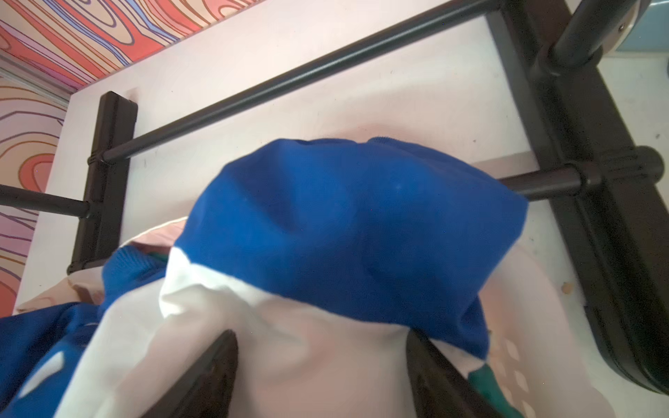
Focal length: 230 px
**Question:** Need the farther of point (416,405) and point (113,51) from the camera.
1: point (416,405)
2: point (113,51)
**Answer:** 2

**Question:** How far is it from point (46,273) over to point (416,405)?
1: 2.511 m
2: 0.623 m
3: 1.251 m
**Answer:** 2

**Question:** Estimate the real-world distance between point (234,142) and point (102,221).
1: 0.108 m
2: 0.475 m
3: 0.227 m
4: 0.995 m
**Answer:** 3

